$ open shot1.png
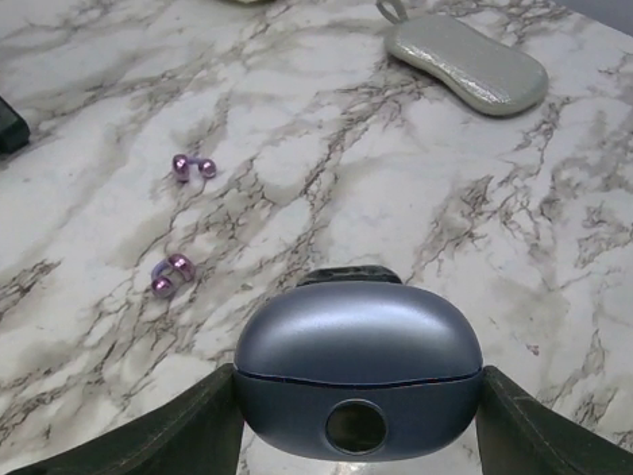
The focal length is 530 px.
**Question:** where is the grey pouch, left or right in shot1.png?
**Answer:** Right

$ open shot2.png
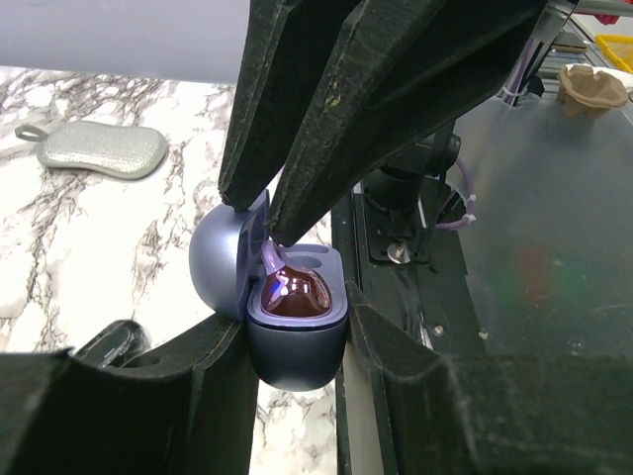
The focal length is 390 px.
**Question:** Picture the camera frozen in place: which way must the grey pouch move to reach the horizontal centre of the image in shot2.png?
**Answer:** Right

